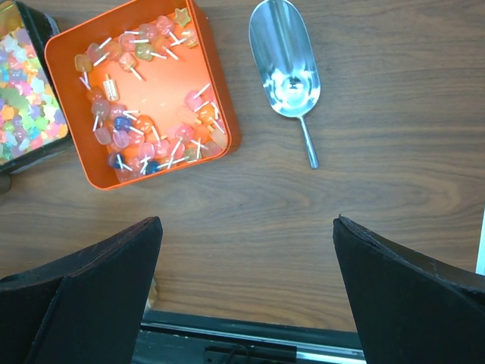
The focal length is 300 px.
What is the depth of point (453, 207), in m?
0.343
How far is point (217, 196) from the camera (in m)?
0.391
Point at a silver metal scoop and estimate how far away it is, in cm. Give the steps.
Position in the image: (278, 34)
Opposite edges: (265, 92), (318, 76)
Size in pixels = sqrt((318 - 265)**2 + (92 - 76)**2) = 55 px
True size ~ 5.8 cm
Distance = focal length * true size / size in pixels = 300 * 5.8 / 55 = 31.6 cm
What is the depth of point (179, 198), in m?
0.401
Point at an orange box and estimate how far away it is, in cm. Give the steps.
Position in the image: (159, 95)
Opposite edges: (64, 111), (220, 66)
Size in pixels = sqrt((220 - 64)**2 + (111 - 66)**2) = 162 px
True size ~ 19.4 cm
Distance = focal length * true size / size in pixels = 300 * 19.4 / 162 = 35.9 cm
